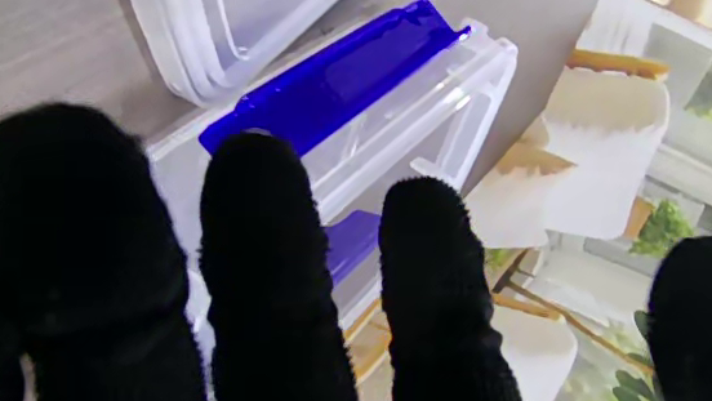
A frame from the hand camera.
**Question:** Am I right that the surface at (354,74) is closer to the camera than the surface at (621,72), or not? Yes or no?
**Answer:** Yes.

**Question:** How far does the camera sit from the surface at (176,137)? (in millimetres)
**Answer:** 237

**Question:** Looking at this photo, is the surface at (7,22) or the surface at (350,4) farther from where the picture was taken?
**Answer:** surface at (350,4)

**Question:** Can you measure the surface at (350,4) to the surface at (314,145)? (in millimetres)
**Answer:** 116

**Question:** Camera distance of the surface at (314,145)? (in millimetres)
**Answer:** 236

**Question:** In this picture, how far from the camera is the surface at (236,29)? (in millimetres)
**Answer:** 246

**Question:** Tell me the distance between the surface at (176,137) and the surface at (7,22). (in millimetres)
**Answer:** 78

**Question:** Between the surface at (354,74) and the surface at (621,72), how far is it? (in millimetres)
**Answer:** 956

